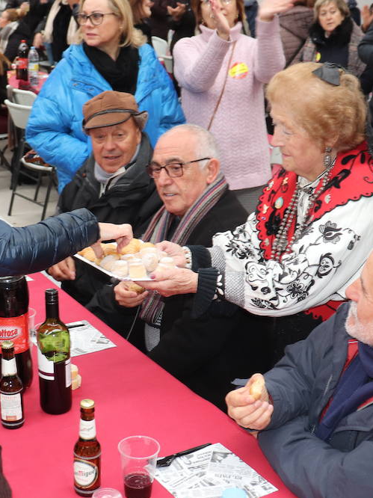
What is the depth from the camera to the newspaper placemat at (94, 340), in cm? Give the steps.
Opposite edges: (70, 354), (115, 344)
Real span parallel to the image plane ≈ 16.1 cm
Span in the image = √((115 - 70)² + (354 - 344)²) = 46 px
Focal length ≈ 740 px
Depth = focal length × real span / span in the image = 740 × 16.1 / 46 = 259.0 cm
